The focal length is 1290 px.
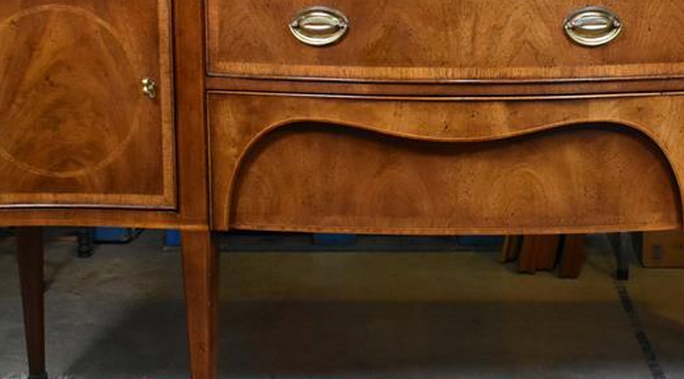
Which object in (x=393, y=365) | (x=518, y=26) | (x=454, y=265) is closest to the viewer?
(x=518, y=26)

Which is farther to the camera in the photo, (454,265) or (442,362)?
(454,265)

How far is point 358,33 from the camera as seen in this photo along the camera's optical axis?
75.3 inches

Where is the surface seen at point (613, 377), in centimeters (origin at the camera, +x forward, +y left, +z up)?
(265, -57, -39)

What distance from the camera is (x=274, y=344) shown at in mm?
2923

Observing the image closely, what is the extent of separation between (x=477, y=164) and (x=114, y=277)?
1.80 meters

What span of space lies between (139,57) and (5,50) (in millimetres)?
204

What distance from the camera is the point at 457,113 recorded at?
6.29ft

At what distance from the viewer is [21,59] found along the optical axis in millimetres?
1998

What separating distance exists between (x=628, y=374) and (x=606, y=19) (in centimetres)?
103

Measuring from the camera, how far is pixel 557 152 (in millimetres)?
1958

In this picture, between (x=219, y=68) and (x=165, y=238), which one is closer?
(x=219, y=68)

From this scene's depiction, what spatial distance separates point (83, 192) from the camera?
6.67ft

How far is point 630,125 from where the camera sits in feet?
6.28

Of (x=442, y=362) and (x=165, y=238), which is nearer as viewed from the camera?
(x=442, y=362)

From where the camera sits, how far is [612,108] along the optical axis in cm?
191

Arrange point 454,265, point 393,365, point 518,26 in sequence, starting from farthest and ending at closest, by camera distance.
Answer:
point 454,265 > point 393,365 > point 518,26

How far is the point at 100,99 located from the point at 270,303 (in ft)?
4.40

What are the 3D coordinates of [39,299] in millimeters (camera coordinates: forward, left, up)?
(2598, 594, -217)

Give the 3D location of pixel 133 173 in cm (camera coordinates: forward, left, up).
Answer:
(201, 32, 2)

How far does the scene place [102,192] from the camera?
2026 mm

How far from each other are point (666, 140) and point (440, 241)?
200 cm

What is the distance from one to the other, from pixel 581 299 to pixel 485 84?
56.8 inches
